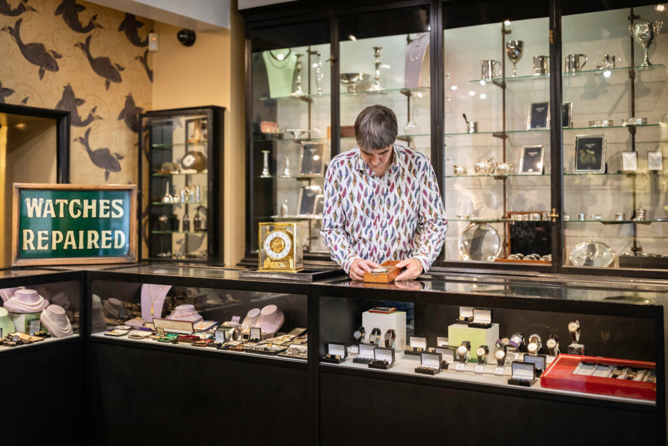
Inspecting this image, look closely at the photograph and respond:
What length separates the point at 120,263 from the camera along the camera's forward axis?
310 cm

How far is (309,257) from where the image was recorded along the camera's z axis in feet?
13.7

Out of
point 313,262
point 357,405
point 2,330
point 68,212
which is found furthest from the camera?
point 313,262

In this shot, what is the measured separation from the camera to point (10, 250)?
14.1 ft

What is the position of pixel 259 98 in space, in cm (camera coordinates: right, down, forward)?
(-55, -93, 445)

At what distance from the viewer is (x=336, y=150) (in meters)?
4.15

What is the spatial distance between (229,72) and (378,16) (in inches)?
48.7

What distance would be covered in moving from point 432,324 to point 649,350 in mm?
623

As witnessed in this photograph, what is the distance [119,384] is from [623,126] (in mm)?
3087

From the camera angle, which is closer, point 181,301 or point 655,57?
point 181,301

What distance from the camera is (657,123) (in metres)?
3.45

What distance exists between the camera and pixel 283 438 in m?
2.05

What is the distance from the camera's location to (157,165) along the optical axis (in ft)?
15.4

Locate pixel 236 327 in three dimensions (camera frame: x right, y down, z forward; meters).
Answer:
(-0.37, 0.40, 2.30)

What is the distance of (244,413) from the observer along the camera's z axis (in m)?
2.14

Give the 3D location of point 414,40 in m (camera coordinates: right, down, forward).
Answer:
(0.55, -1.23, 4.05)

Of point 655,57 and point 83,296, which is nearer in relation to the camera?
point 83,296

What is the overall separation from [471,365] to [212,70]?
11.5 feet

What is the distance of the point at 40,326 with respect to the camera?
2.57 m

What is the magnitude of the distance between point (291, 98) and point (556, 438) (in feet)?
11.1

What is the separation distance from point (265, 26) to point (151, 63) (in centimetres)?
121

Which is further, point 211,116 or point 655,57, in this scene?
point 211,116

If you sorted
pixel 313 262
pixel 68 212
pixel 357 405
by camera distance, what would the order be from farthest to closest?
1. pixel 313 262
2. pixel 68 212
3. pixel 357 405
